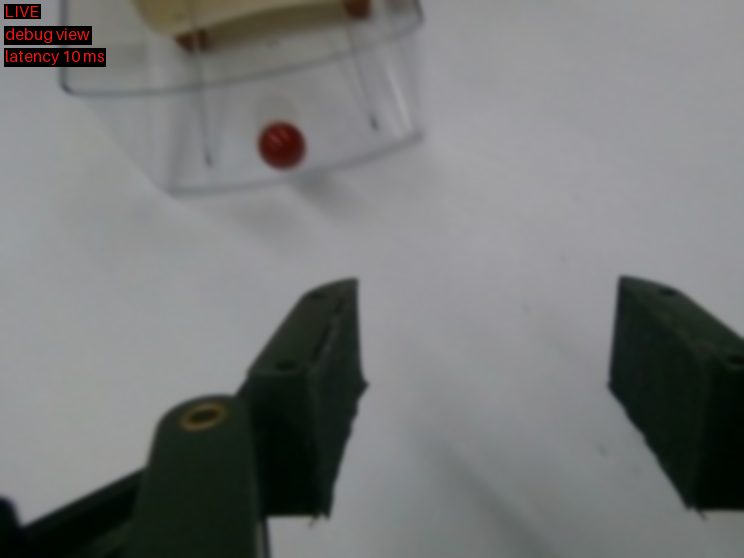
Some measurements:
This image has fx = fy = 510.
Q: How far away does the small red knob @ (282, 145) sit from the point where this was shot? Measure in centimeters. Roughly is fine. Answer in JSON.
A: {"value_cm": 18}
